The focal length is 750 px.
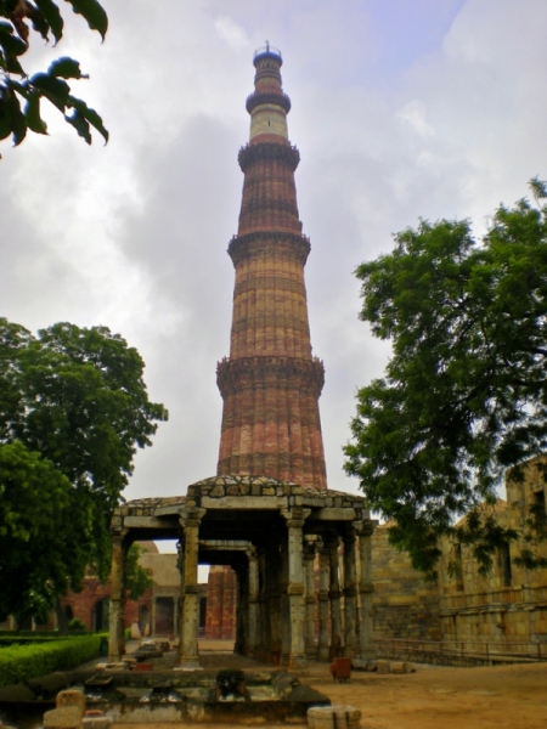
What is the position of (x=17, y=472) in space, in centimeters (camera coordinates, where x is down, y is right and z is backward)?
(247, -587, -1719)

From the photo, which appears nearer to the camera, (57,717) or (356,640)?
(57,717)

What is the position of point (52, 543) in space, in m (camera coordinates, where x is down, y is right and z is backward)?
(4.74, -5.83, -19.80)

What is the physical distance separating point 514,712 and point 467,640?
15.8m

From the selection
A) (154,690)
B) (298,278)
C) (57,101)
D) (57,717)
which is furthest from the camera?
(298,278)

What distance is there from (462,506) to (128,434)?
1209 centimetres

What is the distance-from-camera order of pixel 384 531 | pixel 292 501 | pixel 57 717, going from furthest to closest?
pixel 384 531
pixel 292 501
pixel 57 717

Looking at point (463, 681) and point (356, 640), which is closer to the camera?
point (463, 681)

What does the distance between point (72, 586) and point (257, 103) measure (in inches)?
1148

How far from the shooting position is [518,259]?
42.0 ft

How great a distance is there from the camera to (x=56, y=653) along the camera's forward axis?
17.6 m

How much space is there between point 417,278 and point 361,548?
596 centimetres

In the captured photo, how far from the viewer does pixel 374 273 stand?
14938 mm

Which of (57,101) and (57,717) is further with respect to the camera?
(57,717)

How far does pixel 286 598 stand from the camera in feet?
55.3

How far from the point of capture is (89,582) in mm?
47844

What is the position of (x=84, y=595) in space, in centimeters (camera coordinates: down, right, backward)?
(1483, -1210, -4794)

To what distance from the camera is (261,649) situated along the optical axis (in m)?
20.8

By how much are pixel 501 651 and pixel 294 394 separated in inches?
675

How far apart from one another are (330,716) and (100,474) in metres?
13.9

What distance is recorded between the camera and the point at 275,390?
35.9 metres

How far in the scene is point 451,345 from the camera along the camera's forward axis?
13.9 m

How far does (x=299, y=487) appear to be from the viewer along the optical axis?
49.9ft
